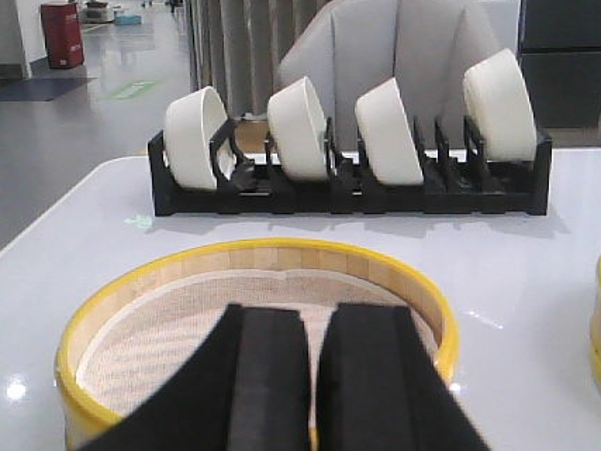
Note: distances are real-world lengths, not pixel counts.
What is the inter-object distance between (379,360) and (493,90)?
622 millimetres

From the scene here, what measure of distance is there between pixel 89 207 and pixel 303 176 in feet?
0.785

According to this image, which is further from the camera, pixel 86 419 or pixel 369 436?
pixel 86 419

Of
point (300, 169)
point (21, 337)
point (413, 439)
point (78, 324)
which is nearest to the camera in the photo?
point (413, 439)

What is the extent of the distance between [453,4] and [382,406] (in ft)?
5.015

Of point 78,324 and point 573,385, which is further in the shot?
point 573,385

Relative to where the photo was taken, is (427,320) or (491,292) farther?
(491,292)

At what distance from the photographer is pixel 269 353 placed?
10.1 centimetres

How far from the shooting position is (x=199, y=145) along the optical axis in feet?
2.304

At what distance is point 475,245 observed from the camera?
63.5 centimetres

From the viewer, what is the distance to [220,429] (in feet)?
0.268

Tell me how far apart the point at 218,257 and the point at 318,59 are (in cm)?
111.6

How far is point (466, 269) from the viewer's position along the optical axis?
0.591m

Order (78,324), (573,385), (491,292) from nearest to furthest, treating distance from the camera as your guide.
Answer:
(78,324) < (573,385) < (491,292)

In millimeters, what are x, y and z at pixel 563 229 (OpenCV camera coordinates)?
(254, 3, 663)

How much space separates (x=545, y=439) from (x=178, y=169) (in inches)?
17.94

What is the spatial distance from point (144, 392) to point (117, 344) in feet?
0.157

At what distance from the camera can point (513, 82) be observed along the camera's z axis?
0.671 meters

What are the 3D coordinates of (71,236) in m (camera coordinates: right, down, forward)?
(-0.226, 0.010, 0.689)

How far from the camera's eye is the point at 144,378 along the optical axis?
0.423 meters

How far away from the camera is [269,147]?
30.66 inches

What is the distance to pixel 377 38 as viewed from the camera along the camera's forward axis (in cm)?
155.9

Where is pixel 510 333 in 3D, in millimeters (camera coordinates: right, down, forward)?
(150, 77, 497)
